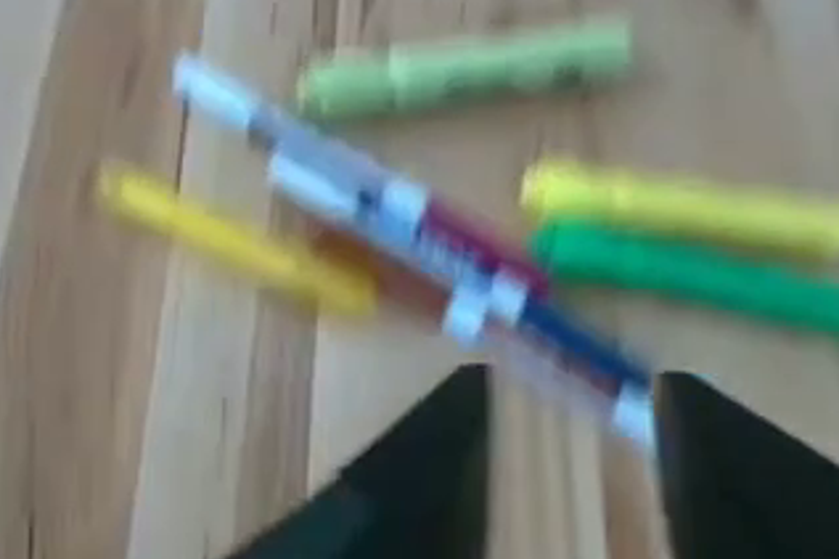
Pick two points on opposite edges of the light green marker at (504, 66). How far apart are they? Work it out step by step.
Physical size ≈ 12.2 cm
Opposite edges: (301, 92), (632, 50)
Size in the image = √((632 − 301)² + (92 − 50)²) = 334 px
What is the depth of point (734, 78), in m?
0.347
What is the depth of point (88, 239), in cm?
24.7
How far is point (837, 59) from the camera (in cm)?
37.0
